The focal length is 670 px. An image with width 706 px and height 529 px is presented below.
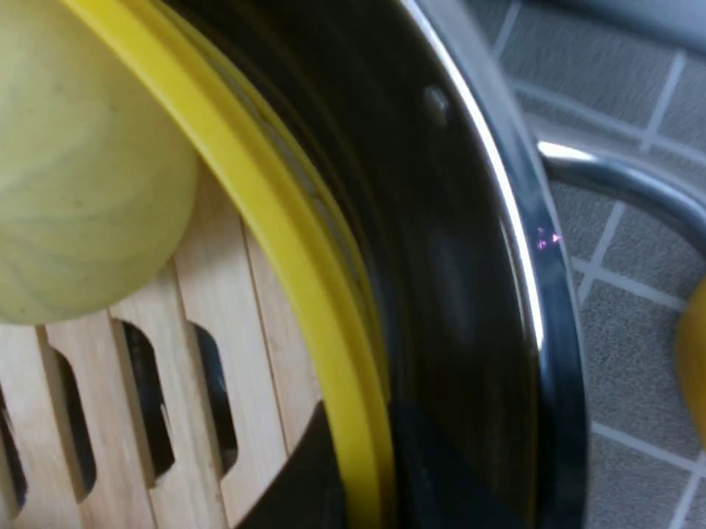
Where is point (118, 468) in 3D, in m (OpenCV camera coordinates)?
(-0.049, 0.043, 0.138)

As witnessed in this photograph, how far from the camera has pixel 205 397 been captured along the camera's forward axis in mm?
133

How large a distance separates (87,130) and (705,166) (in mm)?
162

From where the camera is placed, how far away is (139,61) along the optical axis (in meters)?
0.071

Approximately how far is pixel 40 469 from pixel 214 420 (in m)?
0.041

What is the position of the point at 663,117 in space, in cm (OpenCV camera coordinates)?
(8.5, -4.0, 18.5)

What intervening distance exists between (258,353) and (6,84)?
6.4cm

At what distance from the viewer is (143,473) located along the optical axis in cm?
13.8

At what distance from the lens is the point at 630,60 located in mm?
186

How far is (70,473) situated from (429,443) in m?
0.085

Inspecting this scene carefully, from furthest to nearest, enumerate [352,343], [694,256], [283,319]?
1. [694,256]
2. [283,319]
3. [352,343]

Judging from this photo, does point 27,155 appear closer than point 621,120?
Yes

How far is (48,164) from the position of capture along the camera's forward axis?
8.7cm

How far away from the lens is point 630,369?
0.603 feet

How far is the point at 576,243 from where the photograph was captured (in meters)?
0.185

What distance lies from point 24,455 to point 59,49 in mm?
96

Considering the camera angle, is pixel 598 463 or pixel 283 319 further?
pixel 598 463

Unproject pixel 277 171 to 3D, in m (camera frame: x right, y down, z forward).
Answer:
(-0.008, -0.010, 0.075)

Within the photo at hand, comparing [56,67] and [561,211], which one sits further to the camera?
[561,211]

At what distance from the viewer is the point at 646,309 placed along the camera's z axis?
0.184 metres

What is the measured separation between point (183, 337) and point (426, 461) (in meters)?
0.060

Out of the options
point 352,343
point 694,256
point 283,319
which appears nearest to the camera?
point 352,343

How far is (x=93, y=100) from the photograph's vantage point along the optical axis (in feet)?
0.278
